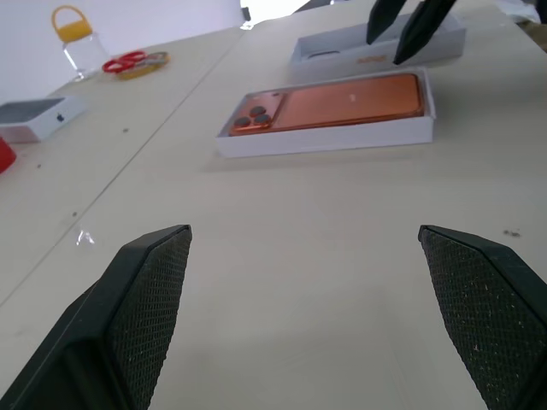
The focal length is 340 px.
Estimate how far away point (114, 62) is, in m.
0.660
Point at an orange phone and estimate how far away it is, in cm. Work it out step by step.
Pixel: (391, 97)
Endpoints: (234, 116), (421, 93)
Span in pixels = √((421 - 234)² + (116 - 93)²) = 188 px
Physical span ≈ 15.9 cm
Depth = focal length × physical span / span in pixels = 340 × 15.9 / 188 = 28.8 cm
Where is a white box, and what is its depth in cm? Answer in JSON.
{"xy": [414, 130], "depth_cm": 24.0}
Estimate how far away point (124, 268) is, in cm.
6.9
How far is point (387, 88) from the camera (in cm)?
27.8
